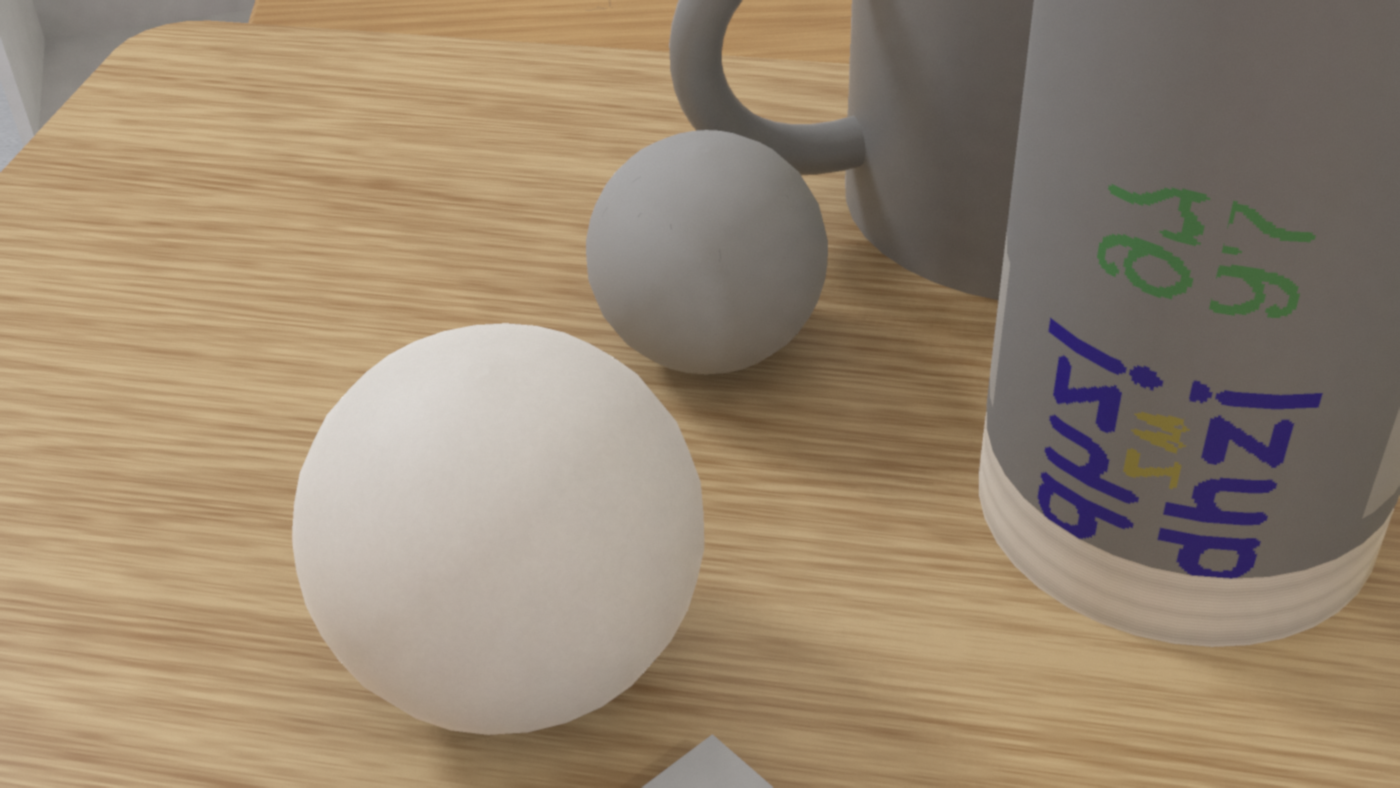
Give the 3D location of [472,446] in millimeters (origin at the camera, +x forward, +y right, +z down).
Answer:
(201, -28, 7)

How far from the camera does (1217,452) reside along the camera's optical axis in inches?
8.61

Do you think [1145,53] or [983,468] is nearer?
[1145,53]

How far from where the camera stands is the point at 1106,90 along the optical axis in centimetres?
19.8

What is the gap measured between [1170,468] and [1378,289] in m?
0.037

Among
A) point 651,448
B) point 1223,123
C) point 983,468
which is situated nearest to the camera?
point 1223,123

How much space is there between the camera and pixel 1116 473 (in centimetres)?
22.8

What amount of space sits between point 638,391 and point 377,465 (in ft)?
0.121

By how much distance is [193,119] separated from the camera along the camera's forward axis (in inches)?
14.51

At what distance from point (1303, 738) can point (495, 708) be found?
114mm

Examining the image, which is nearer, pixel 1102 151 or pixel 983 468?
pixel 1102 151

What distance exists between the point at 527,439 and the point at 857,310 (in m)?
0.120

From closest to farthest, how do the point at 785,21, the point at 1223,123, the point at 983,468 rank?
1. the point at 1223,123
2. the point at 983,468
3. the point at 785,21

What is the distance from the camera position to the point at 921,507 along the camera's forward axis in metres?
0.267

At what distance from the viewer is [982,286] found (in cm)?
30.9

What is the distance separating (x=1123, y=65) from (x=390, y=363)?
0.101 m

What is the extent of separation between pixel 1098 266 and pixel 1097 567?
0.171 feet

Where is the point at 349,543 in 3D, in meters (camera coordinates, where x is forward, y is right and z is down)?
(0.203, -0.044, 0.019)

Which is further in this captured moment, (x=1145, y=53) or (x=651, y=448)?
(x=651, y=448)

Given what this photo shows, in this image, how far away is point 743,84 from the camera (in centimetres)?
37.4

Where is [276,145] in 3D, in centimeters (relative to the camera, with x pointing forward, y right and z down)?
(35.9, -9.4, -5.5)

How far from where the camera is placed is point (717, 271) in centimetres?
26.6

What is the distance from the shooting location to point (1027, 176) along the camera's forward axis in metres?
0.222
